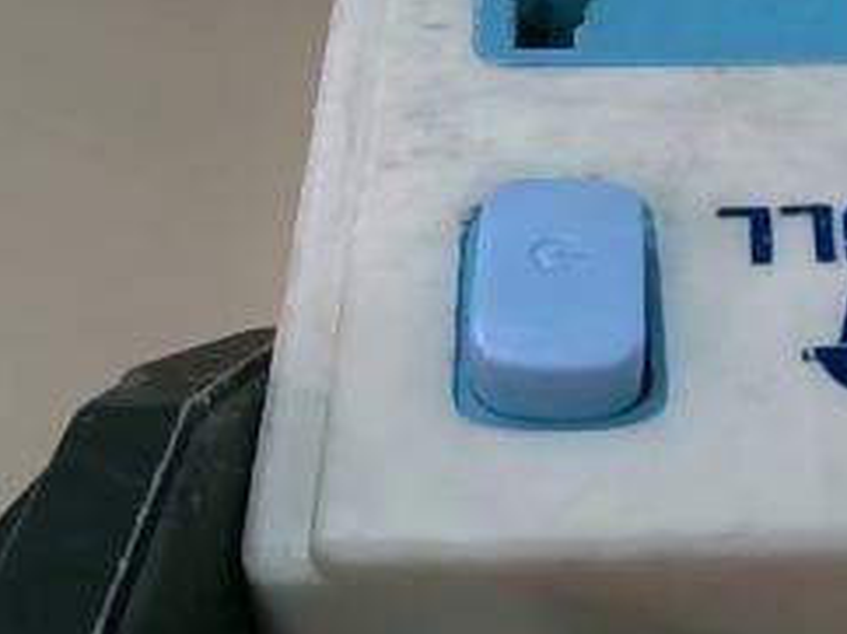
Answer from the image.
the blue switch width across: 0.010 m
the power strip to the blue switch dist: 0.028 m
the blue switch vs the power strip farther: the power strip
